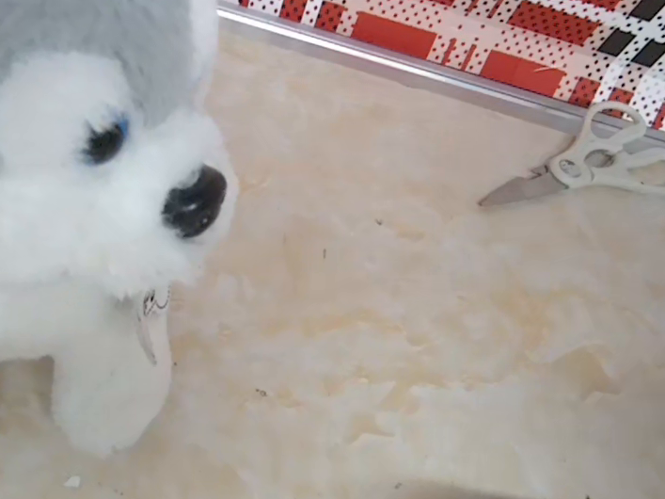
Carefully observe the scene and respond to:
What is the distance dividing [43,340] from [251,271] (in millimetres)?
161

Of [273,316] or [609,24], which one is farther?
[609,24]

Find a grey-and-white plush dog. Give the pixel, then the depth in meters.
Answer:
[7, 92], 0.117 meters

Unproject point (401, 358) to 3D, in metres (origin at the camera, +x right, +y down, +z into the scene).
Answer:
(0.033, 0.056, 0.362)

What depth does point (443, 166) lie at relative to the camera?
46.1 centimetres

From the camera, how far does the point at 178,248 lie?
0.528 ft

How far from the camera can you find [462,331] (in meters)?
0.389

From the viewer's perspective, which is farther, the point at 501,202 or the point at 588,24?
the point at 588,24

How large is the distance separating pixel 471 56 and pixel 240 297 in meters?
0.330

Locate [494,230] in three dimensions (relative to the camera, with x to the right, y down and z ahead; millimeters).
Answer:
(99, -11, 445)

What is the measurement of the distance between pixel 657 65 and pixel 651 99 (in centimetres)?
3.1

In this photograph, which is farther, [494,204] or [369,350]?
[494,204]

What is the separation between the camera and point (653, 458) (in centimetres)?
39.2

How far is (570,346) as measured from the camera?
16.33 inches

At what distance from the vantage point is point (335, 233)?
393 mm

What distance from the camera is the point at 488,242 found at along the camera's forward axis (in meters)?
0.438

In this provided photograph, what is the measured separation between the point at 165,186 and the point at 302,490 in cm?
19.2

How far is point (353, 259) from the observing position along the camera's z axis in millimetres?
387
